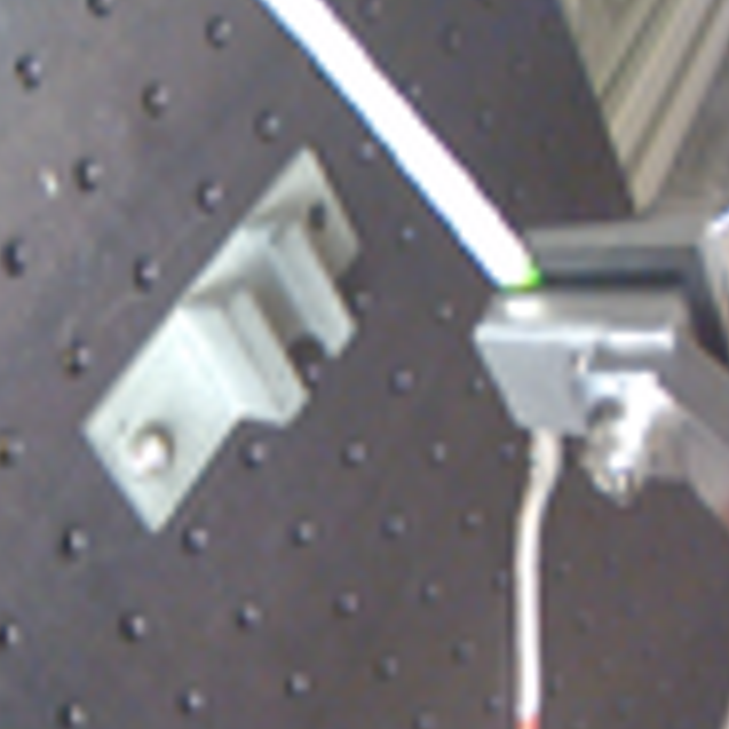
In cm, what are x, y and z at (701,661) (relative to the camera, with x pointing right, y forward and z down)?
(16.7, 38.7, 11.1)

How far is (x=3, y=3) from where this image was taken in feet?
0.604

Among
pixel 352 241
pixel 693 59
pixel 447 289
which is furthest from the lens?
pixel 693 59

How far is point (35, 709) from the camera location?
0.194 m

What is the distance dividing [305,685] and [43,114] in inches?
5.58

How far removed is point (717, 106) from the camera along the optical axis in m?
0.579

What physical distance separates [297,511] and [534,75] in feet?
0.491

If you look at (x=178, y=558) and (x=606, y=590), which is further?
(x=606, y=590)

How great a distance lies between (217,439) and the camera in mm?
221

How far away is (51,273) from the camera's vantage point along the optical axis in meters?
0.195

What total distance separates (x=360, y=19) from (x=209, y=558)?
0.419 ft

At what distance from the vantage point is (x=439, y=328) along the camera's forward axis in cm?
27.2

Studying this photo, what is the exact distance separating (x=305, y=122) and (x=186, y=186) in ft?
0.134

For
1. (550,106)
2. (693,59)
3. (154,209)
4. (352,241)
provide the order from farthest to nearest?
(693,59) > (550,106) > (352,241) > (154,209)

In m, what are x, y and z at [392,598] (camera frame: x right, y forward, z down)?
(0.009, 0.263, 0.056)

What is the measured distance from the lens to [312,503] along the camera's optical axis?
0.243 metres

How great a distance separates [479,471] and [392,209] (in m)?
0.075

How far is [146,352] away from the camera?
0.685 feet

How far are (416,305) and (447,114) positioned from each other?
4.9 cm

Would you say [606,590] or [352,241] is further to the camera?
[606,590]

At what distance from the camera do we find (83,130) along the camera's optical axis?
19.8 cm

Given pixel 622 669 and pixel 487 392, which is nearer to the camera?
pixel 487 392

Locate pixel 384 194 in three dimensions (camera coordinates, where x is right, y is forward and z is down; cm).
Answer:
(0.6, 25.7, -3.9)
